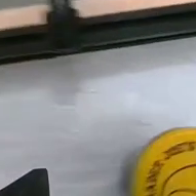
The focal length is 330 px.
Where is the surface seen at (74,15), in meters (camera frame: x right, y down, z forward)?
(-0.016, -0.055, 0.232)

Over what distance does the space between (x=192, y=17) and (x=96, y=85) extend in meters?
0.087

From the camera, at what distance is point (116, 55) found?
0.259m

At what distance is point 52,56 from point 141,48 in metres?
0.068

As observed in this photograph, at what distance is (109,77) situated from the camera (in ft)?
0.838

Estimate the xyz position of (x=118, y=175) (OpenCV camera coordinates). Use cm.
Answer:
(1.5, 5.7, 23.9)

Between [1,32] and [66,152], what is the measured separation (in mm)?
99

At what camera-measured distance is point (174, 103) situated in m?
0.251

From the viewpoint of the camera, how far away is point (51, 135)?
0.246 m

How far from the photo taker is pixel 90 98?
9.92 inches

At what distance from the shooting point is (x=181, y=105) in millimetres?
250

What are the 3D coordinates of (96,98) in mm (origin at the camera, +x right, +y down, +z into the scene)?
(-1, 0, 252)

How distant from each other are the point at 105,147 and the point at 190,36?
10.8 centimetres

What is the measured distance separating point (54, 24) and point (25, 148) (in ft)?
0.299

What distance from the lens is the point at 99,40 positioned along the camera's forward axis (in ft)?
0.801

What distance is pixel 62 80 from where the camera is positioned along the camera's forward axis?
255mm

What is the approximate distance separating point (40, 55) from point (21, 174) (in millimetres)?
89

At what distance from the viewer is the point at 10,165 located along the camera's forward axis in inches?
9.49
